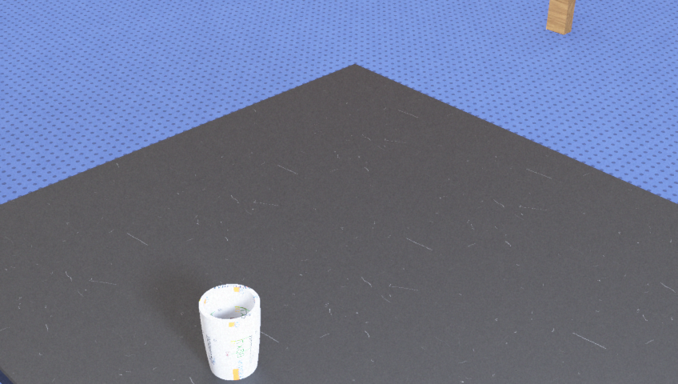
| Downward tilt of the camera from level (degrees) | 32 degrees |
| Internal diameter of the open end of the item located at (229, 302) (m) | 0.056 m |
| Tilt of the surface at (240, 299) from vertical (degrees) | 2 degrees |
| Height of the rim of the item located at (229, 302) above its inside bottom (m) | 0.086 m |
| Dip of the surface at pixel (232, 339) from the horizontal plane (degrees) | 87 degrees |
